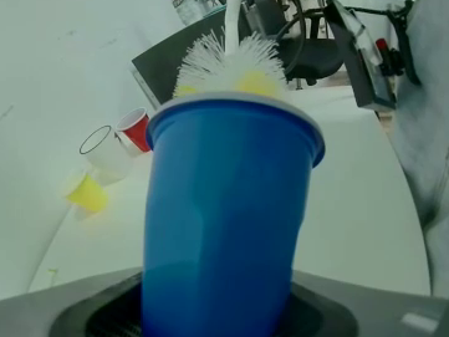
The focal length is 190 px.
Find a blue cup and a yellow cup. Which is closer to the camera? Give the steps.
Blue cup: pixel (234, 159), depth ≈ 6.3 cm
Yellow cup: pixel (87, 194), depth ≈ 30.3 cm
Comparison: 6.3 < 30.3
Answer: blue cup
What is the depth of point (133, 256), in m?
0.242
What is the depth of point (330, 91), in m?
0.290
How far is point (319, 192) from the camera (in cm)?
20.0
